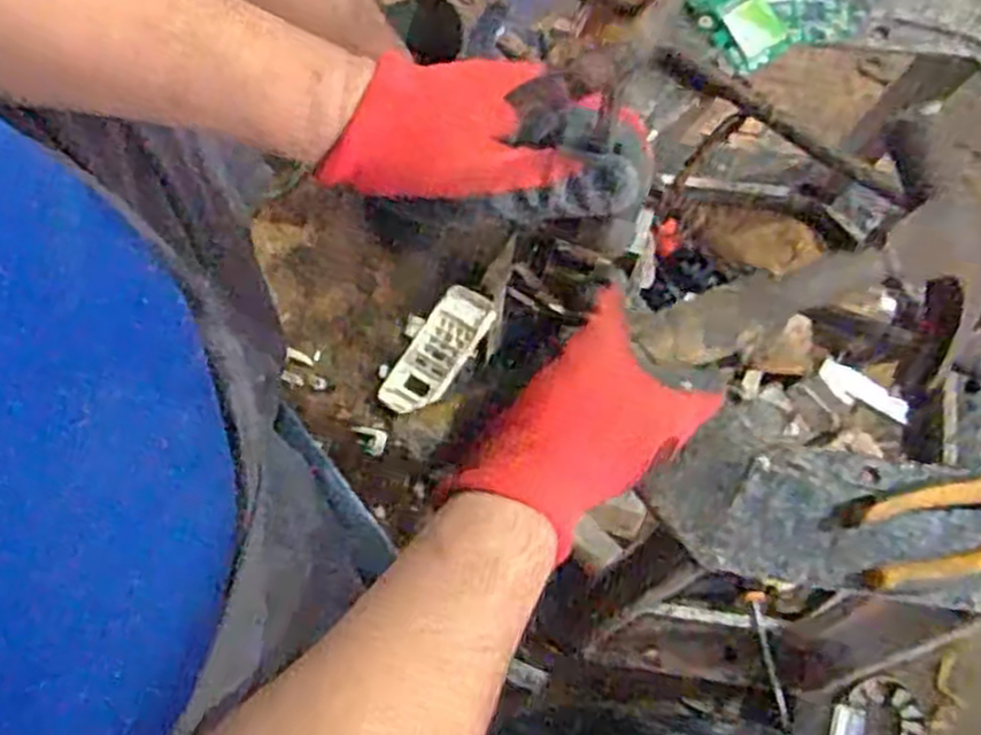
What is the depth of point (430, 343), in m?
0.832
